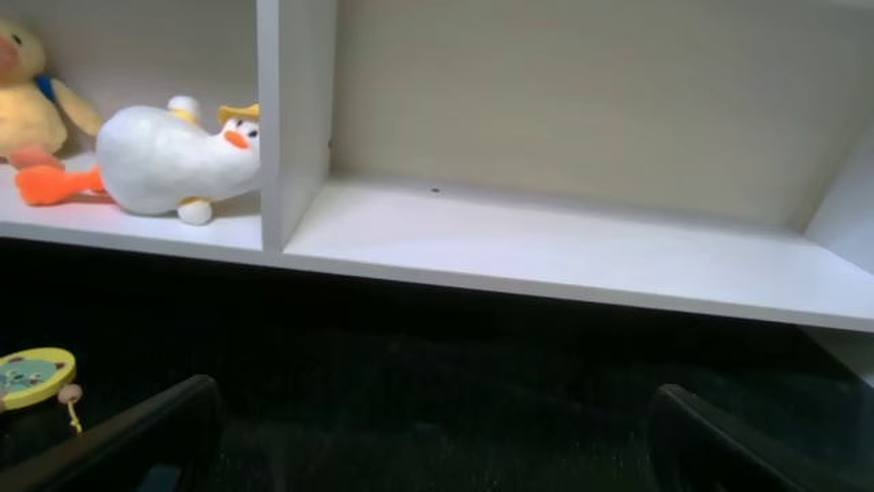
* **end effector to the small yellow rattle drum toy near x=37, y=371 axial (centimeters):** 13.5
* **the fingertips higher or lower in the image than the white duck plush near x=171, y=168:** lower
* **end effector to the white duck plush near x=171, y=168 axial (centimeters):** 20.9
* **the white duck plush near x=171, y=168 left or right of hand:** left
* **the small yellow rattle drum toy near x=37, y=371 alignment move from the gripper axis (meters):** left 0.257, down 0.129
